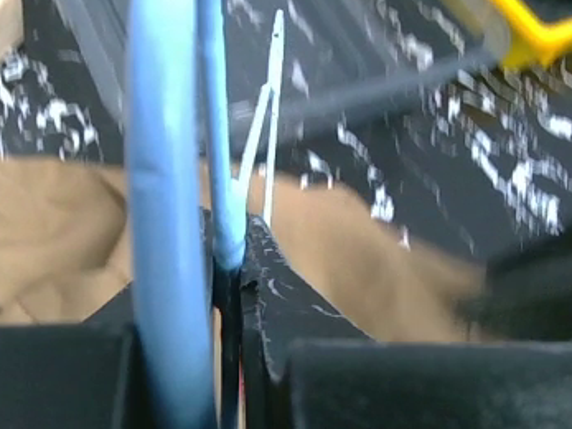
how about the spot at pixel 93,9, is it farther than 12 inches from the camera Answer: Yes
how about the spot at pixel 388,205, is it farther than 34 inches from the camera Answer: No
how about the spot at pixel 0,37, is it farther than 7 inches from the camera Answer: Yes
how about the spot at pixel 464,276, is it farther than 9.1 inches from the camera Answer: Yes
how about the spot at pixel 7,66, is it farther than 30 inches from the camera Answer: No
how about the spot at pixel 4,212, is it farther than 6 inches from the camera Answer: Yes
